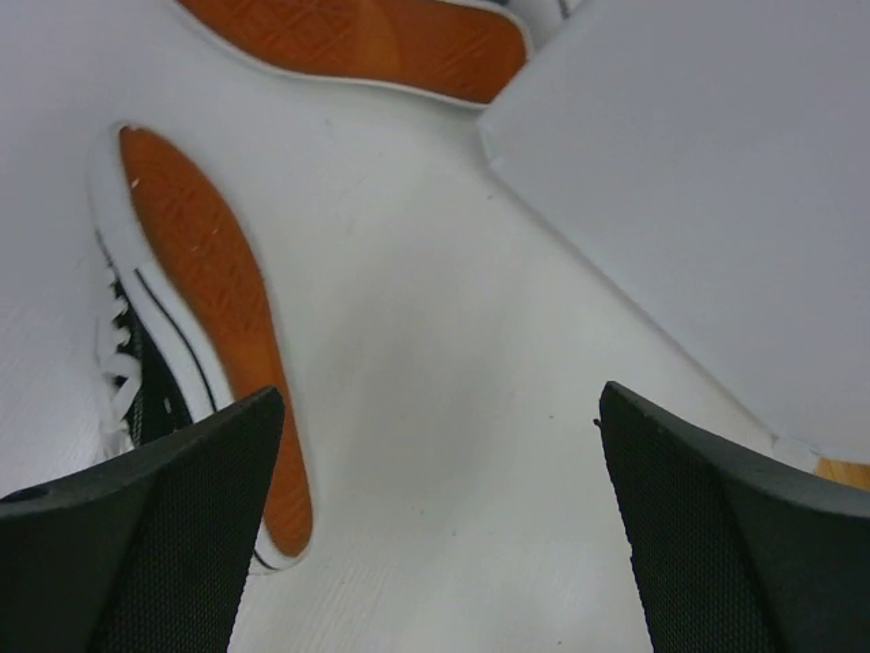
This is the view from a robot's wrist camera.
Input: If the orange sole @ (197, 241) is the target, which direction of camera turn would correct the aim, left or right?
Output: Left.
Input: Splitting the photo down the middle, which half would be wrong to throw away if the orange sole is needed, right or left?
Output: Left.
